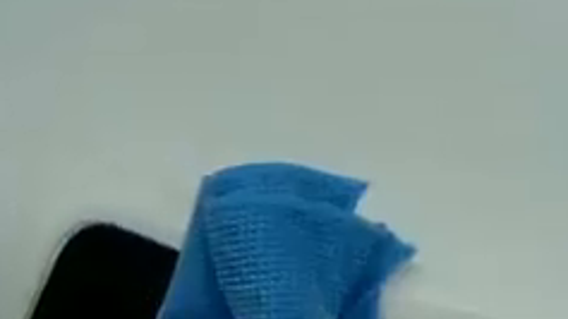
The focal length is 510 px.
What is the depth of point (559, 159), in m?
0.139
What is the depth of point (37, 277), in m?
0.153
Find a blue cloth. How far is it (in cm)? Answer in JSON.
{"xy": [284, 265], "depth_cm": 10.6}
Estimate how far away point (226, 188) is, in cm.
11.8
